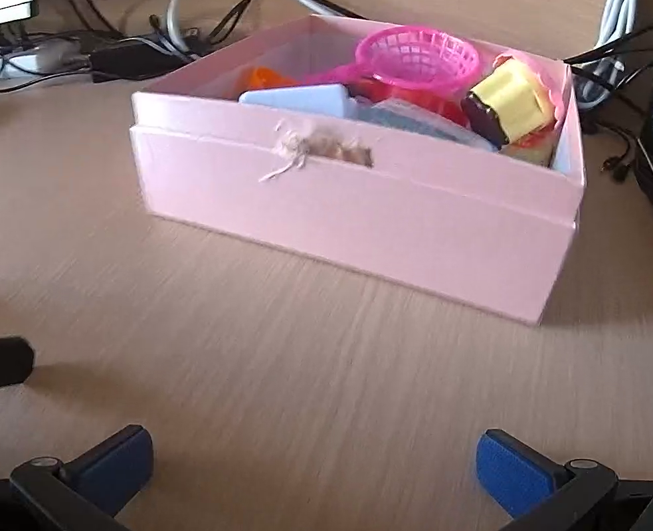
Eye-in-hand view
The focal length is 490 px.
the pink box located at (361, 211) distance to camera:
19 cm
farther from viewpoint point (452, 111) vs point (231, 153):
point (452, 111)
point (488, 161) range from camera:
16 cm
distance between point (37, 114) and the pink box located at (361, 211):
35 cm
